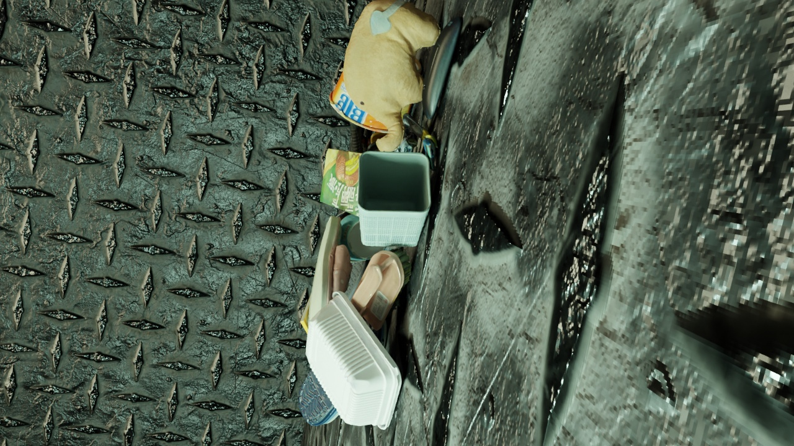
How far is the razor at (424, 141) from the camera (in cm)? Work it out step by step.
Edge pixels: (403, 114), (436, 166)
Physical size parallel to the image plane ≈ 8.5 cm
Apparent size = √((436 - 403)² + (166 - 114)²) = 62 px
Focal length ≈ 570 px
Depth = focal length × physical size / apparent size = 570 × 8.5 / 62 = 78.1 cm
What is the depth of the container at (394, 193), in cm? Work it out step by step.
Edge pixels: (392, 152), (392, 245)
Physical size parallel to the image plane ≈ 12.4 cm
Apparent size = 245 - 152 = 93 px
Depth = focal length × physical size / apparent size = 570 × 12.4 / 93 = 76.0 cm
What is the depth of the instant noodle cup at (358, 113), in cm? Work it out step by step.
Edge pixels: (339, 77), (408, 112)
Physical size parallel to the image plane ≈ 13.6 cm
Apparent size = √((408 - 339)² + (112 - 77)²) = 77 px
Depth = focal length × physical size / apparent size = 570 × 13.6 / 77 = 100.7 cm
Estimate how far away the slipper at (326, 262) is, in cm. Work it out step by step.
Edge pixels: (332, 216), (312, 318)
Physical size parallel to the image plane ≈ 17.9 cm
Apparent size = √((332 - 312)² + (318 - 216)²) = 104 px
Depth = focal length × physical size / apparent size = 570 × 17.9 / 104 = 98.1 cm
